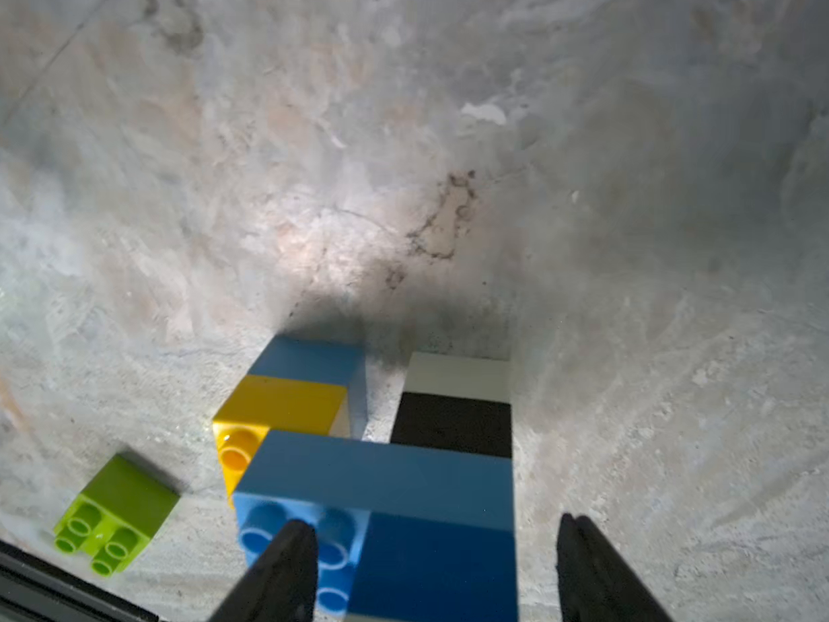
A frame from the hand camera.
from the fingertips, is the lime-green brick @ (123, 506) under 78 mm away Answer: no
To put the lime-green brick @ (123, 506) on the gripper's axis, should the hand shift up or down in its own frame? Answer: down
